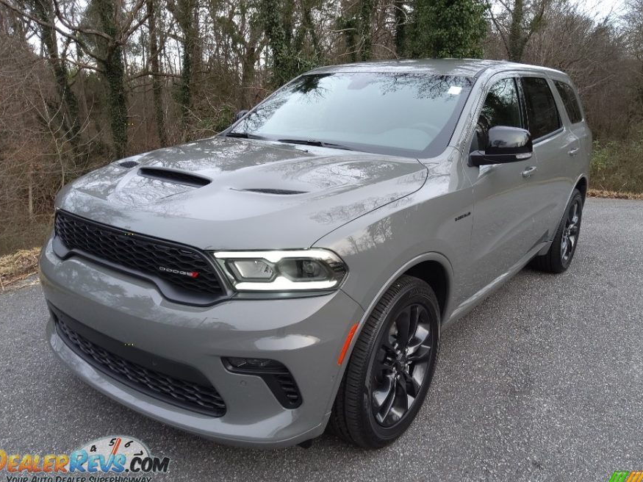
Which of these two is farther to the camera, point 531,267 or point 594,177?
point 594,177

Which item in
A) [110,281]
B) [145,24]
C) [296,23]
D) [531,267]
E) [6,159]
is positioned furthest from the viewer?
[145,24]

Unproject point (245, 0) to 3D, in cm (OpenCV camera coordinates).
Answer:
(-218, -694, 1433)

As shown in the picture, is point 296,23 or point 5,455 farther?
point 296,23

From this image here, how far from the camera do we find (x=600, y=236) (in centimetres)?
623

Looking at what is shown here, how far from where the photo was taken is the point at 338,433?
7.29ft

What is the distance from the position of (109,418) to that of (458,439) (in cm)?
175

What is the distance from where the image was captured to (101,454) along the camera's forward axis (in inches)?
91.1

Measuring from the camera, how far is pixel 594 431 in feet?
8.23

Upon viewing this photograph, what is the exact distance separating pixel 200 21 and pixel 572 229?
50.2 ft

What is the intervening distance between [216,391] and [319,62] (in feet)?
41.6

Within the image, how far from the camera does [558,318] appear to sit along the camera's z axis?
12.6ft

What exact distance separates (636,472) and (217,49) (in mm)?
17215

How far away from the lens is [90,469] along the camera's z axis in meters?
2.24

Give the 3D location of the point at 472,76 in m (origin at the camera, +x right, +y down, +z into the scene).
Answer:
(0.98, -1.07, 3.20)

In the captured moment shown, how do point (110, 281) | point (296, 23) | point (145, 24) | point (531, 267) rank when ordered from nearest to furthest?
1. point (110, 281)
2. point (531, 267)
3. point (296, 23)
4. point (145, 24)

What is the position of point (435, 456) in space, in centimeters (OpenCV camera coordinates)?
(54, 102, 233)

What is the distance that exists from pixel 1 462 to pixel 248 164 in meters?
1.78

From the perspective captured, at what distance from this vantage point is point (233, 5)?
1574 centimetres

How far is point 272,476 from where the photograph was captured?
2.21 metres

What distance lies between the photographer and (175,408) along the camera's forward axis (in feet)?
6.56

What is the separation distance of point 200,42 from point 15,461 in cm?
1678

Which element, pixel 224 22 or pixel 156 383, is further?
pixel 224 22
